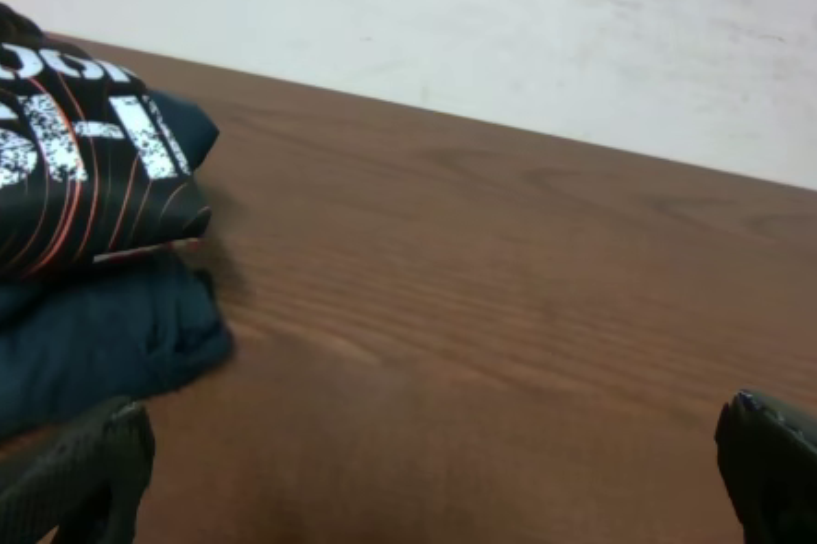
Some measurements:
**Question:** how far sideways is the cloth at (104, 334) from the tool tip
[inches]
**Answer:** 5.5 in to the left, roughly.

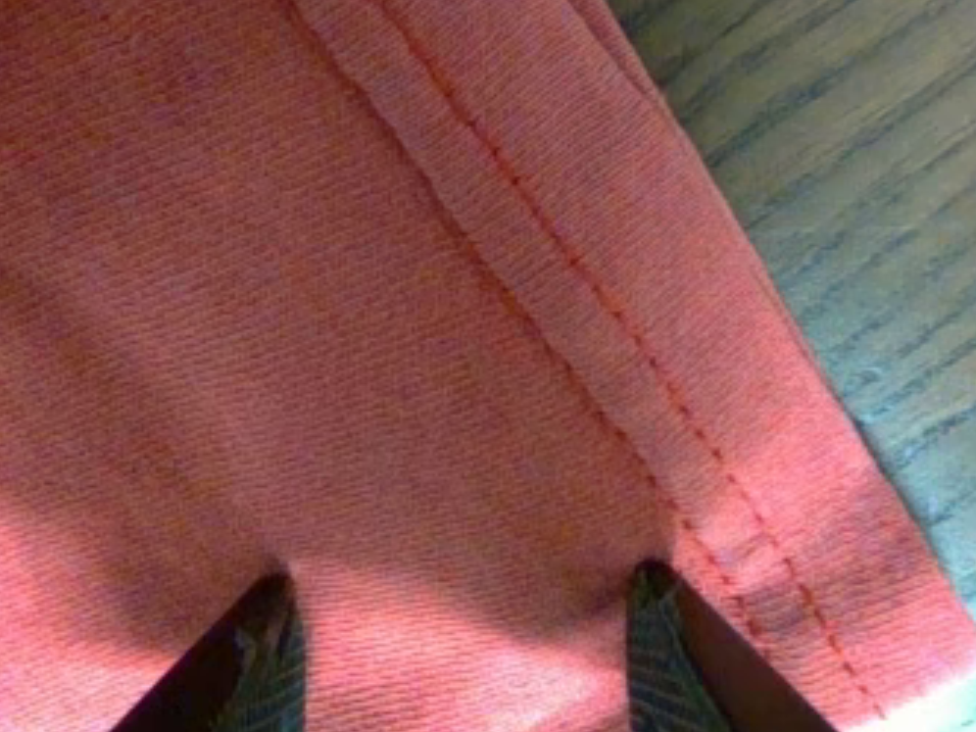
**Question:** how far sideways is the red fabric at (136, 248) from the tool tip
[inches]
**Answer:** 1.1 in to the left, roughly.

